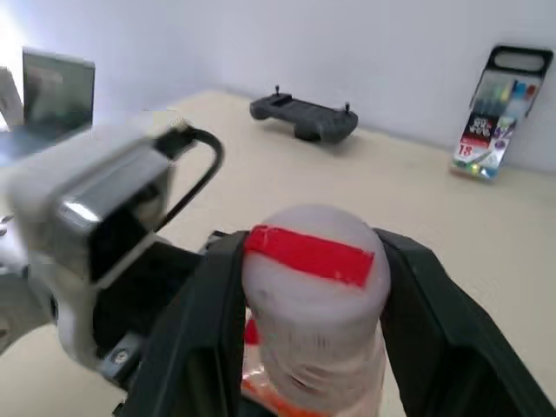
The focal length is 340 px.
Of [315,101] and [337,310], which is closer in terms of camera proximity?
[337,310]

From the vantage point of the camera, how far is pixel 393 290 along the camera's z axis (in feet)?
0.264

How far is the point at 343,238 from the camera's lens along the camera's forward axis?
8.5 centimetres

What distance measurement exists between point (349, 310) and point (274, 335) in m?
0.020

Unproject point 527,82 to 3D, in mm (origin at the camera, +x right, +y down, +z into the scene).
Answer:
(381, -191, 512)

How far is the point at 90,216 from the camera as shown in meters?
0.104

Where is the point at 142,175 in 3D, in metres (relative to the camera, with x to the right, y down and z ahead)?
(-0.046, -0.011, 0.117)

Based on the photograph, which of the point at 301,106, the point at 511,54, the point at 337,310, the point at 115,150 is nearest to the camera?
the point at 337,310

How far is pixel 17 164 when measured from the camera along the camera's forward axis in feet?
0.352

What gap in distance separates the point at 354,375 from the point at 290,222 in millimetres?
43

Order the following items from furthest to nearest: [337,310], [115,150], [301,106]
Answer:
[301,106], [115,150], [337,310]

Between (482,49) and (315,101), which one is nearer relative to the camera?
(482,49)

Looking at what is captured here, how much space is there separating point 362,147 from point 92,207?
1.939 ft

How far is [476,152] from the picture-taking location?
53.7 cm

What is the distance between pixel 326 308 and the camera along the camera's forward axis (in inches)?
2.92

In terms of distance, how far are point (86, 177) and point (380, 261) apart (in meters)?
0.092

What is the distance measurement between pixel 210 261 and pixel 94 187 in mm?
56

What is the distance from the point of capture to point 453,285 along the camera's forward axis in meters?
0.070

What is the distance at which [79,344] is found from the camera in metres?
0.151

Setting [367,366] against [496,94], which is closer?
[367,366]

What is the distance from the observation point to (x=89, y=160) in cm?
11.1

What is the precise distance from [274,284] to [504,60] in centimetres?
63.0

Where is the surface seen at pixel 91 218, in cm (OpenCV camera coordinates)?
(-5.6, 0.3, 10.4)
